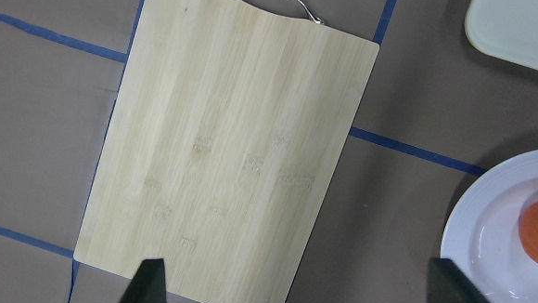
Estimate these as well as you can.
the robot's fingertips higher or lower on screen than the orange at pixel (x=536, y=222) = lower
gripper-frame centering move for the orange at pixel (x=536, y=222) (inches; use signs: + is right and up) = +10, -3
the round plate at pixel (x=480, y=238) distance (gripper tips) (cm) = 38
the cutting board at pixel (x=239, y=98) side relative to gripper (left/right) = left
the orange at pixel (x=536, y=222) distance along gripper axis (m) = 0.26
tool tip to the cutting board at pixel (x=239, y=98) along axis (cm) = 30
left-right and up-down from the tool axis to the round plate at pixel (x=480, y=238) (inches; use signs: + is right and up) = +9, -4
